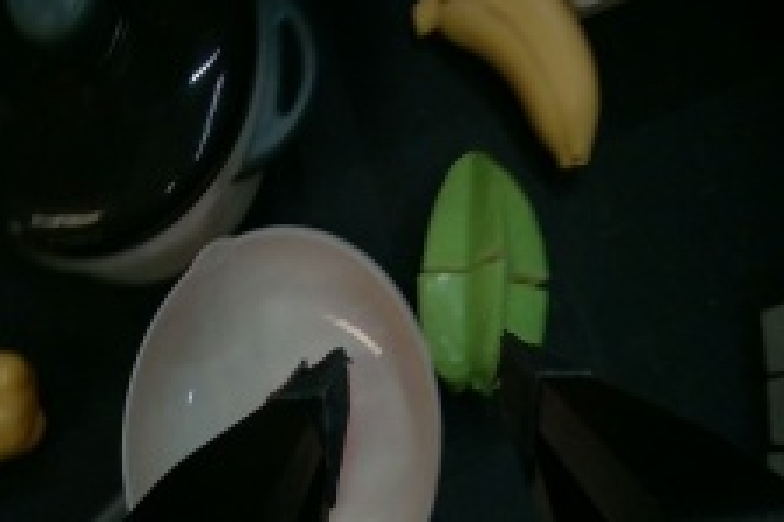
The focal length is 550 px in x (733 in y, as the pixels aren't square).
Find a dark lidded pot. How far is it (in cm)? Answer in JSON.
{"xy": [103, 68], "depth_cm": 17.6}
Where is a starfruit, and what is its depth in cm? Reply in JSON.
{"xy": [488, 268], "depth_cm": 20.2}
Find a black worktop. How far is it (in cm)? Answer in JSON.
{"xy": [701, 173], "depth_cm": 25.3}
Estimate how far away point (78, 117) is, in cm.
17.7
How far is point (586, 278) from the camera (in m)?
0.245
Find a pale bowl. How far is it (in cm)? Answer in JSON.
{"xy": [257, 334], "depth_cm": 23.0}
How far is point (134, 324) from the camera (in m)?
0.240
